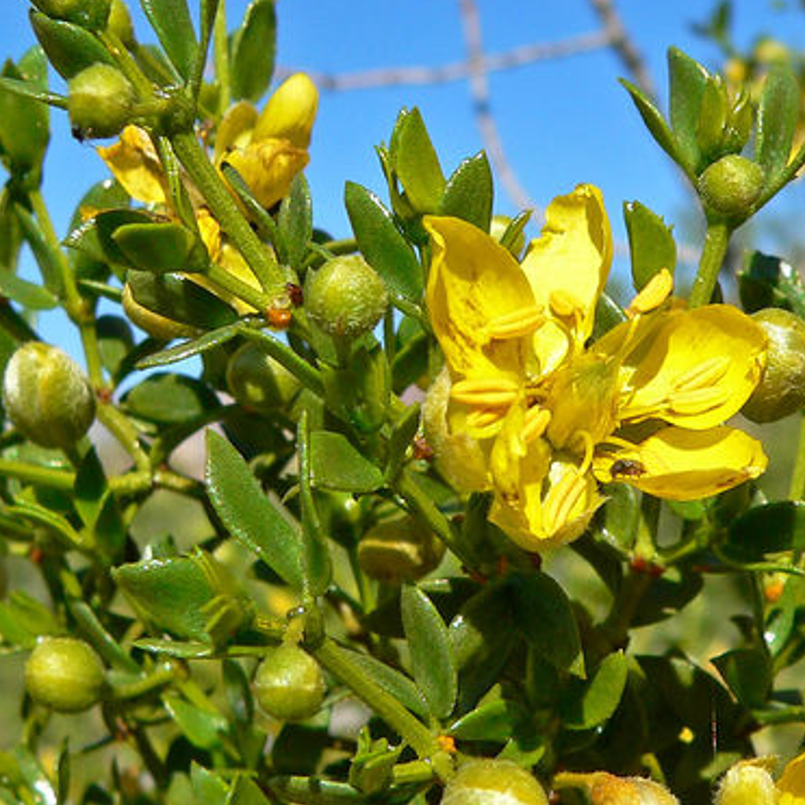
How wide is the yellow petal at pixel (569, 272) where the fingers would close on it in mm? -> I'd put it at 6 mm.
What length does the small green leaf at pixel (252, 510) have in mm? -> Somewhere around 11 mm.
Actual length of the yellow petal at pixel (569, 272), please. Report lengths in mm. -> Roughly 13 mm at its longest.
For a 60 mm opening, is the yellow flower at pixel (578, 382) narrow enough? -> yes
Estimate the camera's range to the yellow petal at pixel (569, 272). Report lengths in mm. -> It's about 132 mm away.
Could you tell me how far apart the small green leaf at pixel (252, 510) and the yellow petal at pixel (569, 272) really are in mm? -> Looks like 28 mm.
